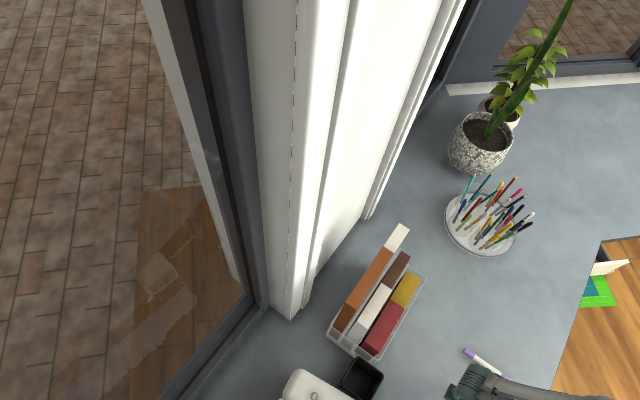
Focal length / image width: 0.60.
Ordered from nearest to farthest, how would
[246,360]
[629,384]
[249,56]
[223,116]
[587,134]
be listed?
[249,56]
[223,116]
[246,360]
[587,134]
[629,384]

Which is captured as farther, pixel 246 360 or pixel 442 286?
pixel 442 286

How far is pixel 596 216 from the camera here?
1398 millimetres

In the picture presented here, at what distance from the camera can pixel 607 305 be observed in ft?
6.670

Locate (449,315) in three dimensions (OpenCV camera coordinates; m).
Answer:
(0.388, 0.346, 1.174)

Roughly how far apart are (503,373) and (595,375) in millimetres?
1139

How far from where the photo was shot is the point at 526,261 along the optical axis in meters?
1.286

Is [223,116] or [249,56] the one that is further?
[223,116]

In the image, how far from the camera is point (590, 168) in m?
1.507

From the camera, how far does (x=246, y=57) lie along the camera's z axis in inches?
14.59

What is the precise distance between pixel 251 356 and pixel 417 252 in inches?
23.53

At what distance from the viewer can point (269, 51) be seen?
0.347 meters

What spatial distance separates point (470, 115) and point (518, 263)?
515mm

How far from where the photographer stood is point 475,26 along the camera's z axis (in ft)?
4.666

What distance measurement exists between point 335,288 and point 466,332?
1.326ft

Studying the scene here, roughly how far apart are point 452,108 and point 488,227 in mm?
639

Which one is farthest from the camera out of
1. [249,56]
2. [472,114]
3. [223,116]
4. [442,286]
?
[472,114]

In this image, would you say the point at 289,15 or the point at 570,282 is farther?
the point at 570,282

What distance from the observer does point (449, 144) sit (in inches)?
53.58

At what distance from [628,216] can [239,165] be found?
152.5 cm

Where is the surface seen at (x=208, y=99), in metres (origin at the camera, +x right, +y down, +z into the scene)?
(-0.114, -0.103, 0.401)

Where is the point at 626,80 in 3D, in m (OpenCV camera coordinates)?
(1.393, -0.543, 1.784)

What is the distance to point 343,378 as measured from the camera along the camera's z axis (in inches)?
38.58
